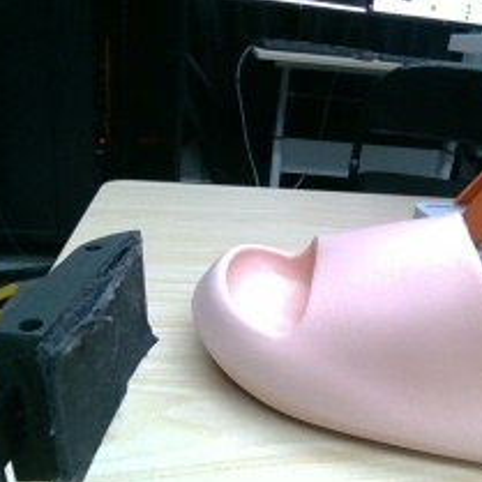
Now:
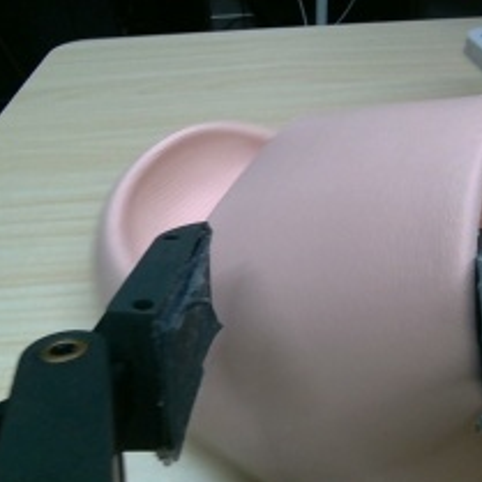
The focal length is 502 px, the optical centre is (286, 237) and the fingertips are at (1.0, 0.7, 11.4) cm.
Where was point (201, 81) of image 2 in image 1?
[229, 216]
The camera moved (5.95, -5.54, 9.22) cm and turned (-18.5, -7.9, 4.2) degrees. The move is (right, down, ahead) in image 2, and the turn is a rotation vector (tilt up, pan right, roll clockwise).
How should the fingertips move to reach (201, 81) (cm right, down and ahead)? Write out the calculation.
Same point in image 1: (229, 216)
Lens distortion: small
Without the rotation = (229, 216) rotated by (18.5, 7.9, -4.2) degrees = (290, 48)
Shift in x = 290 − 201 = 89 px
Pixels from centre = 290 − 286 = 4 px
Depth = (focal length × move right − pixels from centre × move ahead) / shift = (502 × 5.95 − 4 × 9.22) / 89 = (2986.9 − 36.88) / 89 = 2950.02 / 89 = 33.1 cm
Right of the camera = (x − centre x) × depth / focal length = (201 − 286) × 33.1 / 502 = -5.6 cm
Down from the camera = (y − centre y) × depth / focal length = (81 − 237) × 33.1 / 502 = -10.3 cm
From the fingertips = (right, down, depth) − fingertips = (-5.6, -10.3, 33.1) − (1.0, 0.7, 11.4) = (-6.6, -11.0, 21.7) cm
Between the fingers? no
